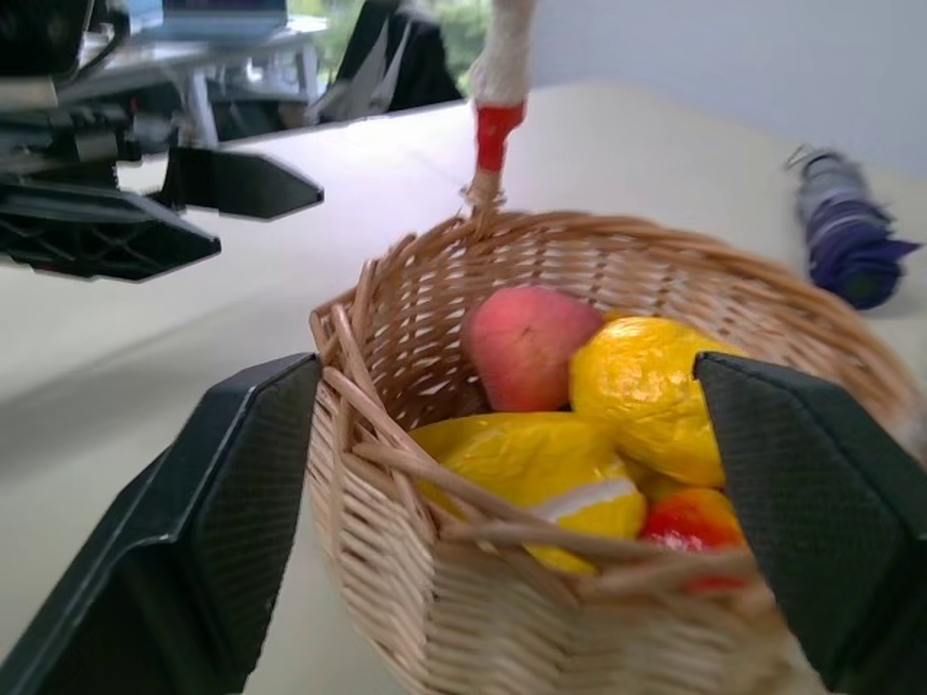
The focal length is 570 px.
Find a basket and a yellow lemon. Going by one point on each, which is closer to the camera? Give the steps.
Basket: pixel (445, 592), depth ≈ 13.8 cm
Yellow lemon: pixel (635, 387), depth ≈ 19.9 cm
Comparison: 13.8 < 19.9
Answer: basket
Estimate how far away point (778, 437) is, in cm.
7.8
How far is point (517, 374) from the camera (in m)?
0.234
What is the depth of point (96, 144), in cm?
19.6
